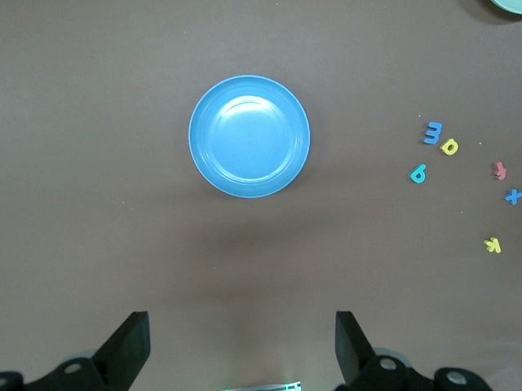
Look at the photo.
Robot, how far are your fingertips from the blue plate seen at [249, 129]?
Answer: 40.6 centimetres
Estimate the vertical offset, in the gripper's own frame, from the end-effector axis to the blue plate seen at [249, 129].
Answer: up 14.5 centimetres
